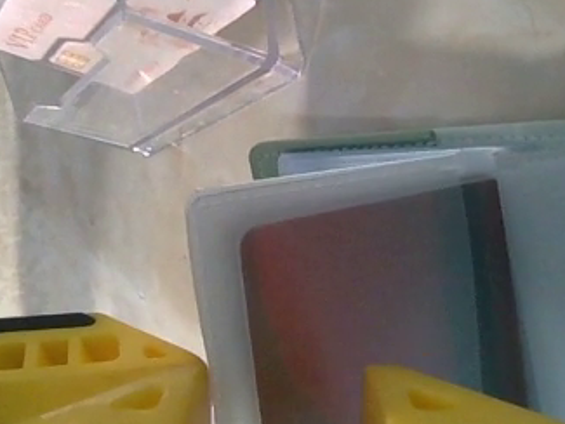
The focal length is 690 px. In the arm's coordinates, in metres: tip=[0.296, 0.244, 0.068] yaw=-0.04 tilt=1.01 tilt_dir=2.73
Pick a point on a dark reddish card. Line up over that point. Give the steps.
Dark reddish card: pixel (336, 273)
Where the gripper would land: (293, 397)
Gap right in the image ≈ -0.002 m
Gap up in the image ≈ 0.015 m
Image right, in the arm's axes = (cos(yaw), sin(yaw)) = (cos(-0.04), sin(-0.04)) = (0.999, -0.040)
Image up, in the arm's axes = (-sin(yaw), cos(yaw)) = (0.040, 0.999)
Move = gap right × image right + gap up × image up = -0.002 × (0.999, -0.040) + 0.015 × (0.040, 0.999) = (-0.001, 0.015) m
Goal = tip + move = (0.296, 0.244) + (-0.001, 0.015) = (0.295, 0.259) m
Length of the move = √((-0.001)² + 0.015²) = 0.015 m
Lined up already (within 0.02 m)? 0.015 < 0.02, so yes
